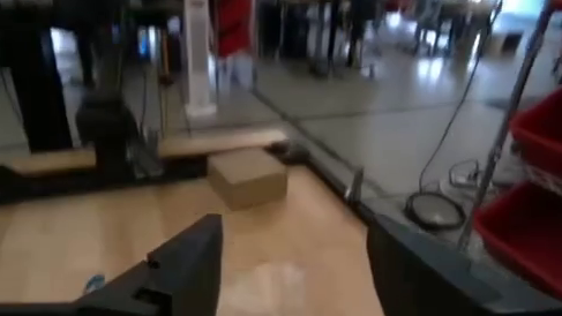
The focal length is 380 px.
The straight-line distance between the surface at (x=465, y=155) and the surface at (x=521, y=253) is 1.75 m.
Of the surface at (x=362, y=201) and the surface at (x=347, y=92), the one with the larger depth is the surface at (x=347, y=92).
Judging by eye, the surface at (x=521, y=253) is 1.21 m from the camera.
The camera depth at the surface at (x=448, y=67) is 5.30 m.
The surface at (x=465, y=155) has a depth from the camera of 2.83 m.
Relative to the camera, the surface at (x=43, y=170) sits at a depth of 0.65 m.
The camera sees the surface at (x=532, y=179) at a depth of 1.13 m.
